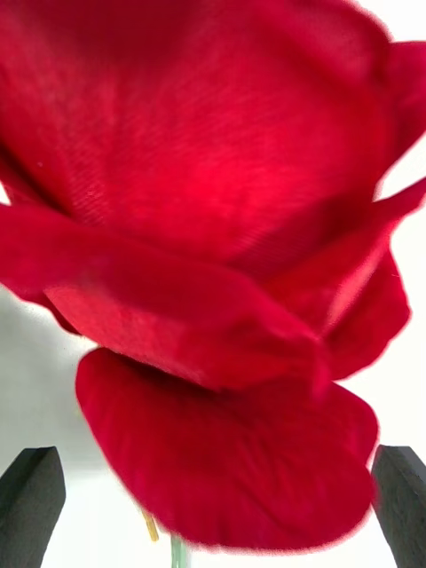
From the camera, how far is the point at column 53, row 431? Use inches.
It's 4.9 in away.
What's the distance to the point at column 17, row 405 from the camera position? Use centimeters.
The depth is 12.1 cm.
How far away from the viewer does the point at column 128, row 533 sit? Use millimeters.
134 mm, roughly.
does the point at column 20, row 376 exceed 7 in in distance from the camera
No.
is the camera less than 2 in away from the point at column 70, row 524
No.
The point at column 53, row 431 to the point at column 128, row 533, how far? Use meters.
Around 0.051 m, point to point.
